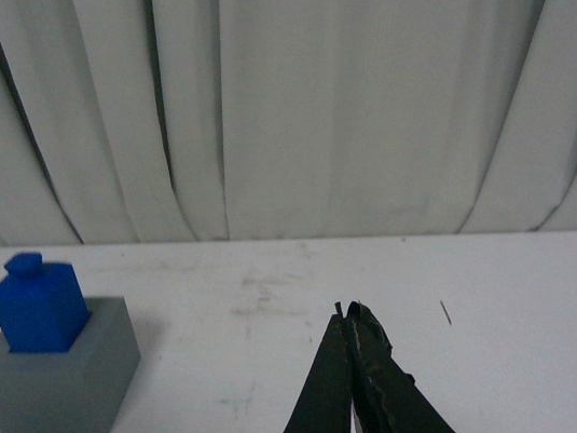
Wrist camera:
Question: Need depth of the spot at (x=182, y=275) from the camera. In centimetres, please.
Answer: roughly 54.1 centimetres

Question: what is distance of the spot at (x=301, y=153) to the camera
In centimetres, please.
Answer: roughly 52.0 centimetres

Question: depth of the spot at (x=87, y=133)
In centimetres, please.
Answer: roughly 50.6 centimetres

